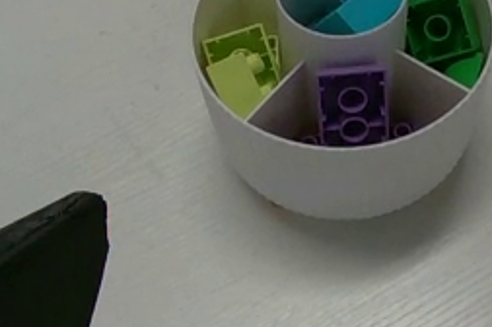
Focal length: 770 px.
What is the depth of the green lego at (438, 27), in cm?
39.7
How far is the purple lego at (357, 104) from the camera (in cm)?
34.9
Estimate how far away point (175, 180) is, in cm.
43.3
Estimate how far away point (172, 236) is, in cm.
41.4
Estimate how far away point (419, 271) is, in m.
0.40
